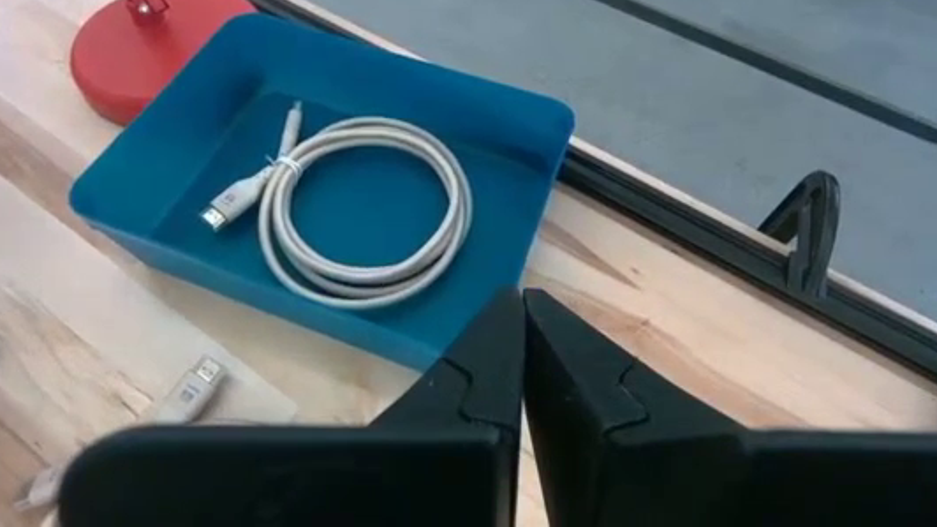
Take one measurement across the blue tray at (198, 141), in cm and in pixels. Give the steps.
Real size ≈ 26.1 cm
Edges: (147, 110), (528, 249)
Size in the image = √((528 - 147)² + (249 - 110)²) = 406 px
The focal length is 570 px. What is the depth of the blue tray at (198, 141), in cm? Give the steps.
Distance from the camera = focal length × real size / size in the image = 570 × 26.1 / 406 = 36.6 cm
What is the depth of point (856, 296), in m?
0.363
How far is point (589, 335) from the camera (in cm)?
8.1
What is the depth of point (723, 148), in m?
1.625
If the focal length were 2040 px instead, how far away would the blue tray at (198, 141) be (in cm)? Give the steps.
Distance from the camera = focal length × real size / size in the image = 2040 × 26.1 / 406 = 131.1 cm
